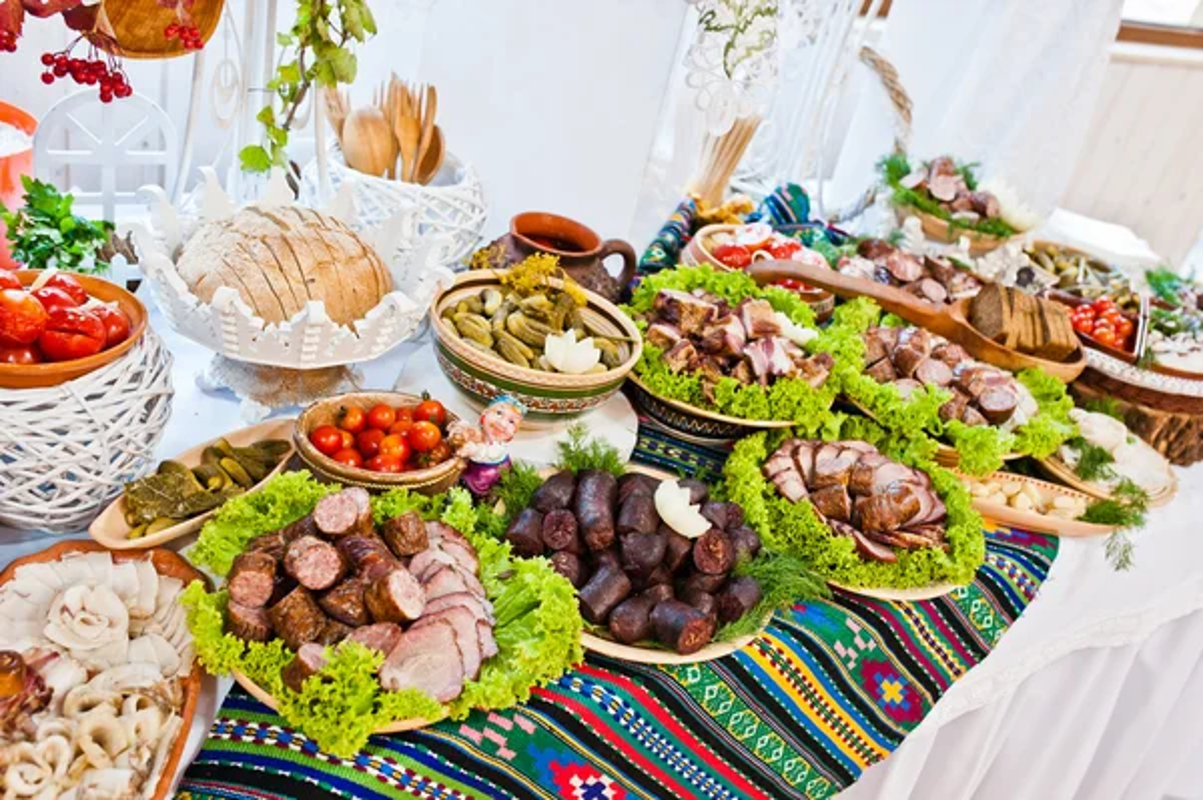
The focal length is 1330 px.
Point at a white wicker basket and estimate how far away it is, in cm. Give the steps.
Position in the image: (297, 331)
Opposite edges: (145, 271), (414, 331)
Span in the image = √((414 − 145)² + (331 − 271)²) = 276 px
Physical span ≈ 28.3 cm
Depth = focal length × physical span / span in the image = 1330 × 28.3 / 276 = 136.4 cm
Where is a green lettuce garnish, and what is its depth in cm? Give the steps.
Position in the image: (355, 666)
Opposite edges: (191, 626), (580, 626)
Span in the image = 580 − 191 = 389 px
Physical span ≈ 35.5 cm
Depth = focal length × physical span / span in the image = 1330 × 35.5 / 389 = 121.4 cm
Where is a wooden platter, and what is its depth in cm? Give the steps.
Position in the image: (917, 313)
Opposite edges: (760, 261), (1077, 373)
Span in the image = √((1077 − 760)² + (373 − 261)²) = 336 px
Physical span ≈ 49.8 cm
Depth = focal length × physical span / span in the image = 1330 × 49.8 / 336 = 197.1 cm
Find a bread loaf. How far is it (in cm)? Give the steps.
Position in the image: (285, 263)
Opposite edges: (183, 251), (391, 279)
Span in the image = √((391 − 183)² + (279 − 251)²) = 210 px
Physical span ≈ 22.1 cm
Depth = focal length × physical span / span in the image = 1330 × 22.1 / 210 = 140.0 cm
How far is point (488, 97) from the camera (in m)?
1.953
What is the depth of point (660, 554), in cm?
136.3
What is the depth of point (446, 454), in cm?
137.7
